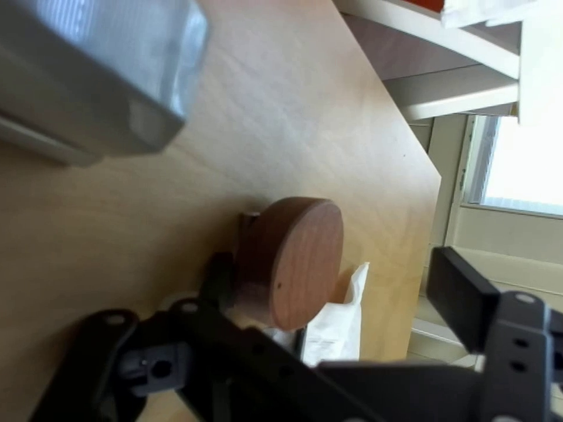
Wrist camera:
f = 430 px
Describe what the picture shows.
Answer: A tilted close-up shows a round brown wooden object on a light wood tabletop, with black gripper parts along the bottom, a silvery object at the upper left and a bright window at the right.
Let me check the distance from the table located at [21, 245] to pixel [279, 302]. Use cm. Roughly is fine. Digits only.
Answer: 8
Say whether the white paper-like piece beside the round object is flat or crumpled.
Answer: It looks crumpled, with one corner sticking up.
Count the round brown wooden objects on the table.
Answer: There is one round brown wooden object.
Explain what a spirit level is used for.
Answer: A spirit level is used to check whether a surface is truly horizontal or vertical.
